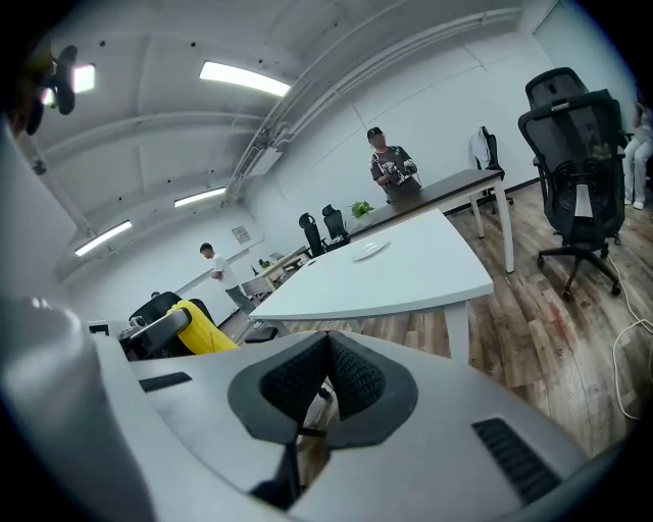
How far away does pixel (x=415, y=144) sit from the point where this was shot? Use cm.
It's about 209.0 cm away.
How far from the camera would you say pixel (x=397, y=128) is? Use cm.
It's 210.7 cm away.
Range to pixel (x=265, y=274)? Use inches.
It's 85.0 in away.
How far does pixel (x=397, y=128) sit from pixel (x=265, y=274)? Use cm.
~325.7 cm
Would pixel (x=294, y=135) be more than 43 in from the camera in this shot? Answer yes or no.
Yes.
